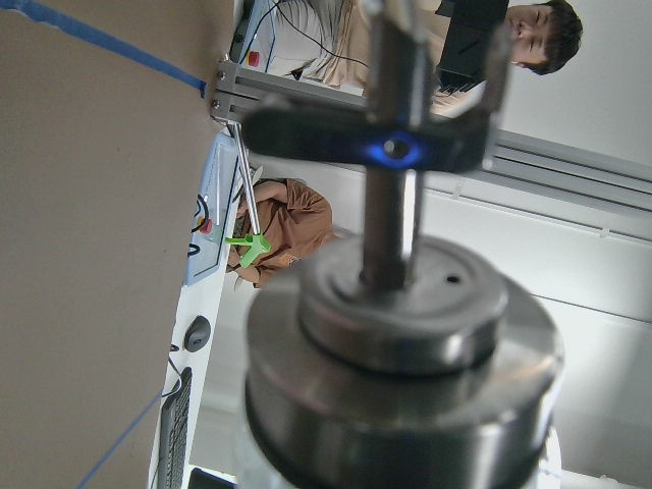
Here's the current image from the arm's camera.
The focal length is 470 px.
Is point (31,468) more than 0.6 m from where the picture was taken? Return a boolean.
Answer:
False
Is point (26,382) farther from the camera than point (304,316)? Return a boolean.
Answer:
True
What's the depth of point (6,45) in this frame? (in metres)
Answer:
0.235 m.
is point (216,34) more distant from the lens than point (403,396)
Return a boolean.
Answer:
True
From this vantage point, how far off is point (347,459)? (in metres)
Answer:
0.119 m.
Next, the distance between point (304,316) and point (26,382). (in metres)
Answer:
0.280 m.
